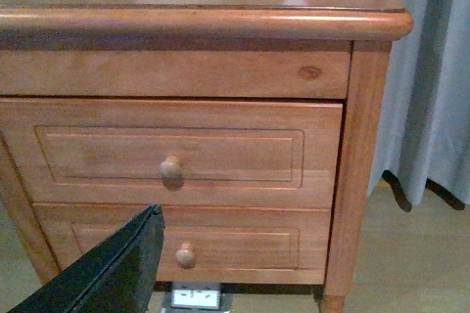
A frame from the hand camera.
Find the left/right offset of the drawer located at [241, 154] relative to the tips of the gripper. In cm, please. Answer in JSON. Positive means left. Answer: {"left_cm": 6.2}
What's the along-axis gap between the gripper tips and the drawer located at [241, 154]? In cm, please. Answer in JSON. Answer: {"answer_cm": 29.5}
